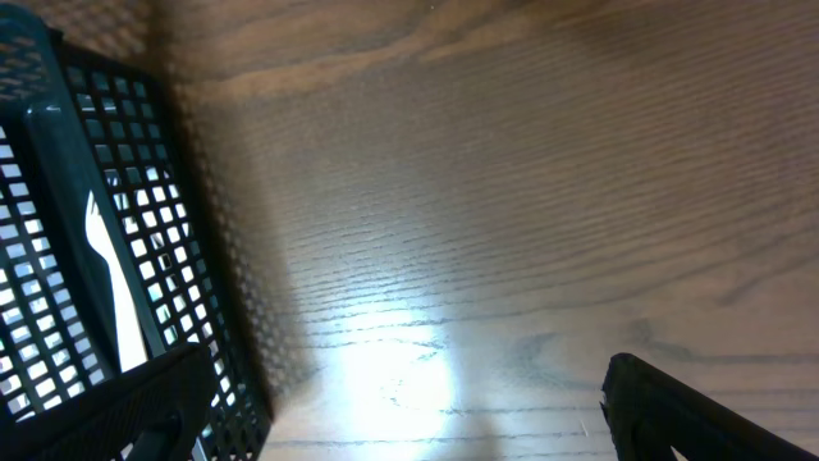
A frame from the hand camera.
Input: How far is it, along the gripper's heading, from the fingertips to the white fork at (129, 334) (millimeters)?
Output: 162
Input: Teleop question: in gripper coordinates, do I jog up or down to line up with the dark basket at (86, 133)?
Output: up
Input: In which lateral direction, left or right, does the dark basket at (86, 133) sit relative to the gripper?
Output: left
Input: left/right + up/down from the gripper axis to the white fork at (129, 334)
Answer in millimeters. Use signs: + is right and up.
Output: [-197, -119]
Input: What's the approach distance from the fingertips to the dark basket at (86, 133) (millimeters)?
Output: 114
